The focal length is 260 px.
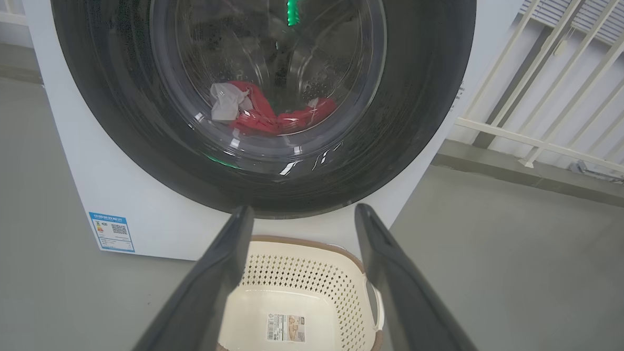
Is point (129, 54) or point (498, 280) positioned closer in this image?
point (129, 54)

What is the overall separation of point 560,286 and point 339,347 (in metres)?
0.885

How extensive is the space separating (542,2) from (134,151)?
1718mm

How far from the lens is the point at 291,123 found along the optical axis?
0.483 m

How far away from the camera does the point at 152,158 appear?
36.5 cm

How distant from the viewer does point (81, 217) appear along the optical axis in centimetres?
58.7

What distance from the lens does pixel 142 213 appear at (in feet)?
1.513

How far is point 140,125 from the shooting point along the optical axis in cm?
34.3

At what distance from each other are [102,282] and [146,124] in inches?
15.01

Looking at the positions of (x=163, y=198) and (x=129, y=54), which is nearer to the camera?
(x=129, y=54)

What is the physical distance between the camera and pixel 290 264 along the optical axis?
552mm

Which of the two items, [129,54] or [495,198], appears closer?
[129,54]

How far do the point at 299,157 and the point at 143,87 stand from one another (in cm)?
24.1

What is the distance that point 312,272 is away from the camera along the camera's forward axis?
565 mm

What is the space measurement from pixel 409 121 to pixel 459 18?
0.126 m

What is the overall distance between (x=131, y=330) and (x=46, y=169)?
58.0 cm

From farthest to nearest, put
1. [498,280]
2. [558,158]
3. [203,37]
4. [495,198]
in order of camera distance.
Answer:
[558,158] > [495,198] > [498,280] > [203,37]

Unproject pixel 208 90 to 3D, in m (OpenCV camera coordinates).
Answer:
(-0.177, -0.146, 0.442)

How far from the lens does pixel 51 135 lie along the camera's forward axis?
0.794m

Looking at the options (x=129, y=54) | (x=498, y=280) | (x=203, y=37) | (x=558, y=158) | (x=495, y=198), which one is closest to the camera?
(x=129, y=54)

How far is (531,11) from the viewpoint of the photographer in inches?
45.95

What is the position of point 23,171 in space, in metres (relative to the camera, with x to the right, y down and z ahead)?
(-0.809, -0.016, 0.655)

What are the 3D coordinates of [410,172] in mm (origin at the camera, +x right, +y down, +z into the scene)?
(174, -4, 457)
